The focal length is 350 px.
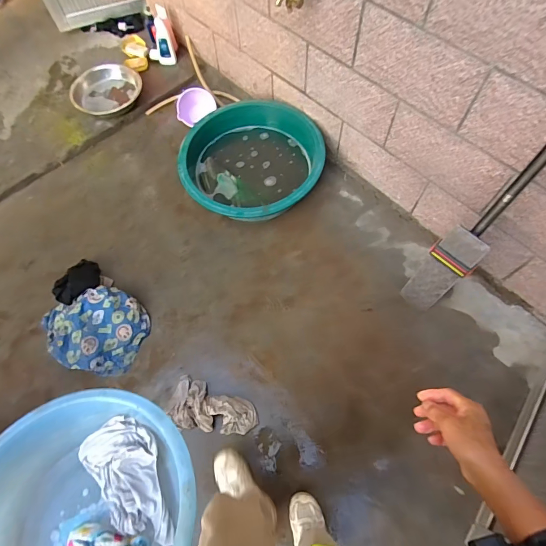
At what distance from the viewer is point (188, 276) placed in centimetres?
140.9

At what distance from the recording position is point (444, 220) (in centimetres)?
129.9

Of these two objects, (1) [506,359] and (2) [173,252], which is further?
(2) [173,252]

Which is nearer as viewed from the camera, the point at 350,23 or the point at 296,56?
the point at 350,23

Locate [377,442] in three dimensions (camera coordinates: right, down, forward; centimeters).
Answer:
(35.9, 58.2, 121.4)

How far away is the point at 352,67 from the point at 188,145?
2.254 feet

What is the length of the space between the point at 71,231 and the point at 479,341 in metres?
1.712

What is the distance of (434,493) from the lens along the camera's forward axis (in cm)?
114.7

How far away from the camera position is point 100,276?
1382 millimetres

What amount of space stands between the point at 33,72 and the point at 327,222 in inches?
71.81

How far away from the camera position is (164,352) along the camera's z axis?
1.281 m

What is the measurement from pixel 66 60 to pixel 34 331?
1550mm

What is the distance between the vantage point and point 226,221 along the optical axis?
1568 millimetres

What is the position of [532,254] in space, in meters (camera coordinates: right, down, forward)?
(0.811, -0.057, 1.107)

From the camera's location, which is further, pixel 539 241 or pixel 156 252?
pixel 156 252

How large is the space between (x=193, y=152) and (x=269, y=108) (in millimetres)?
359

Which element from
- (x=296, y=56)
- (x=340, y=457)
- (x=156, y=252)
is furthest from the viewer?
(x=156, y=252)

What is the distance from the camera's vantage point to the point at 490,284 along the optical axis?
1.308 meters

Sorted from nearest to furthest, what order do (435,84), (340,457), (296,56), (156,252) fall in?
1. (435,84)
2. (340,457)
3. (296,56)
4. (156,252)

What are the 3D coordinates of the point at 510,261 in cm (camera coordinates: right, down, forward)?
(80.2, -3.9, 119.6)

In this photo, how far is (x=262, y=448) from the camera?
1.153 metres

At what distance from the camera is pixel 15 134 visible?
169.9 cm

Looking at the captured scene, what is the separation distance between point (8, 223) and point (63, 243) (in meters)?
0.240
